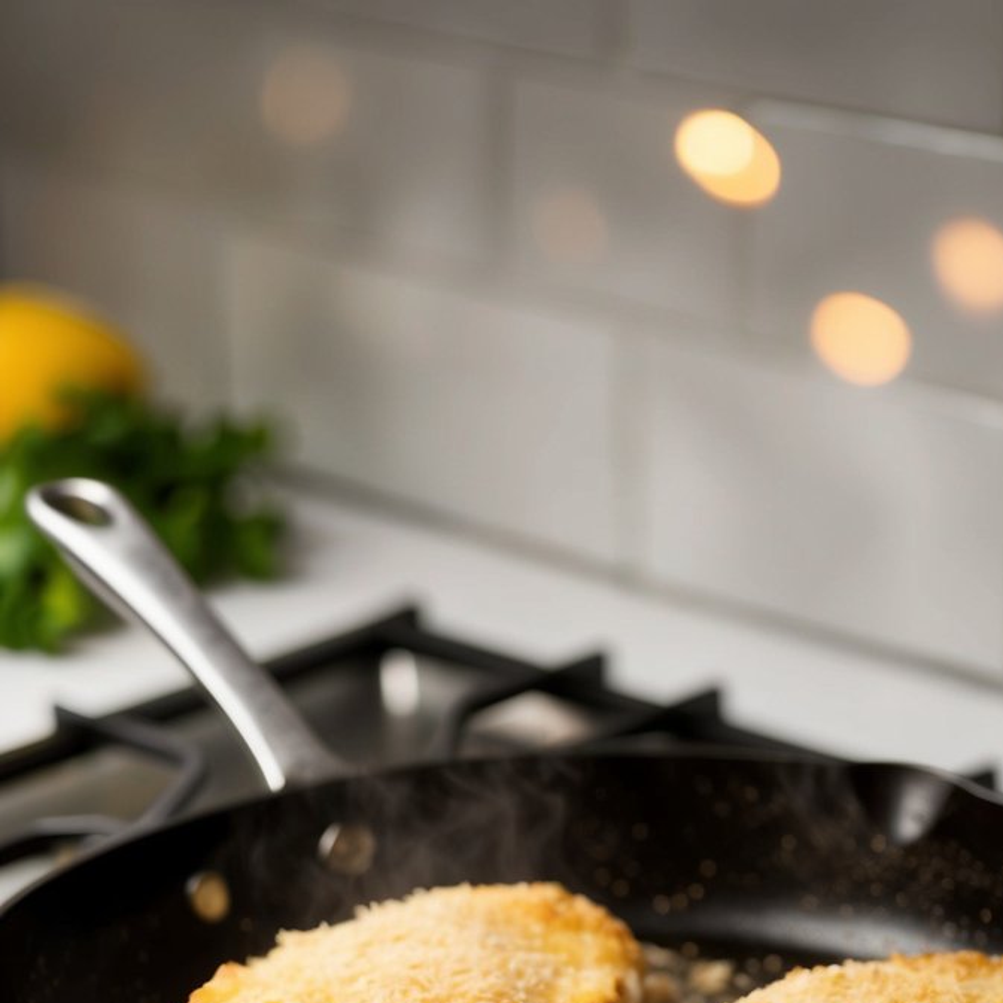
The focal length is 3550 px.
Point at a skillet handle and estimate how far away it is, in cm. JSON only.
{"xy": [178, 620], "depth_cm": 99.0}
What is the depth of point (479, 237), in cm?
117.8
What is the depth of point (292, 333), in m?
1.261
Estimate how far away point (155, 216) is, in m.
1.293
